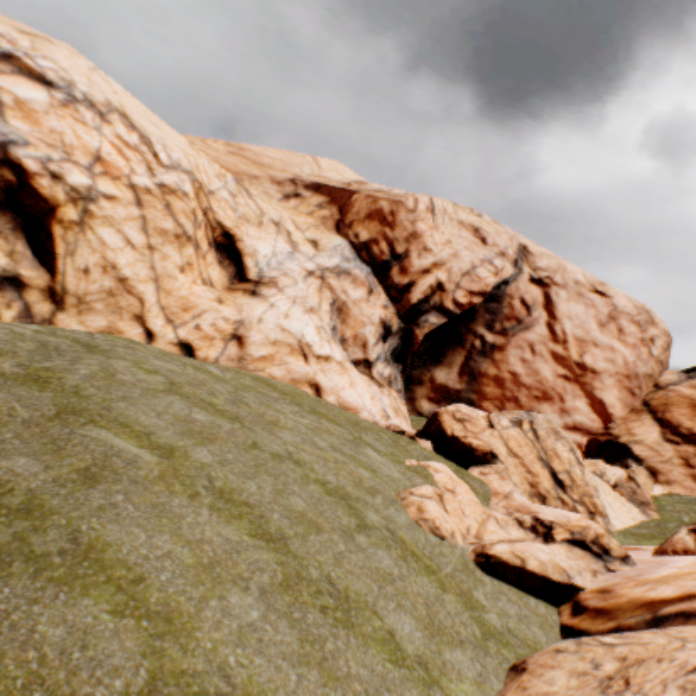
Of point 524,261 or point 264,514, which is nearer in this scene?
point 264,514

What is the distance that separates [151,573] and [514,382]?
1204 inches

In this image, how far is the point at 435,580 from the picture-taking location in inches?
465

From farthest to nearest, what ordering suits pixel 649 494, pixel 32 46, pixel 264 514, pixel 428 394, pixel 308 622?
pixel 428 394 → pixel 649 494 → pixel 32 46 → pixel 264 514 → pixel 308 622

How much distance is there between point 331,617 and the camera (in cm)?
926

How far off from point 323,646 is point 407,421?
2191 centimetres

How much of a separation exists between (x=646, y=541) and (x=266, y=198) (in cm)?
2808

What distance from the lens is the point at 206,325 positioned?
24.7 meters

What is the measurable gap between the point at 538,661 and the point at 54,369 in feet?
43.2

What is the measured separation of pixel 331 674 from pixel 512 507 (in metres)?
11.5

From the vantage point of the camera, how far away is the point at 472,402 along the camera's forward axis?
3524 cm

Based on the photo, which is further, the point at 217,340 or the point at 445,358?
the point at 445,358

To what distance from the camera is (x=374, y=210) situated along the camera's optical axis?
34.2m

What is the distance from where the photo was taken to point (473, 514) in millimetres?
15945

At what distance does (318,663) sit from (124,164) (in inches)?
793

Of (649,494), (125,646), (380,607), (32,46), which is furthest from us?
(649,494)

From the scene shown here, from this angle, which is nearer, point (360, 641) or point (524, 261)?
point (360, 641)

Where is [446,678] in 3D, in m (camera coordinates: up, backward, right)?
(-5.81, -9.07, 1.75)

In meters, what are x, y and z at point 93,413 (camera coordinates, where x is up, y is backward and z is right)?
(-1.51, -13.06, -5.62)

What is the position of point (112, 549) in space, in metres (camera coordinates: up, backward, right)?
(-3.18, -8.92, -3.62)

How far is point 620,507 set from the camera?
2499cm

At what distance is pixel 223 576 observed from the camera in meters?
9.20

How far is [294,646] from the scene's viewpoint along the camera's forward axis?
833 centimetres
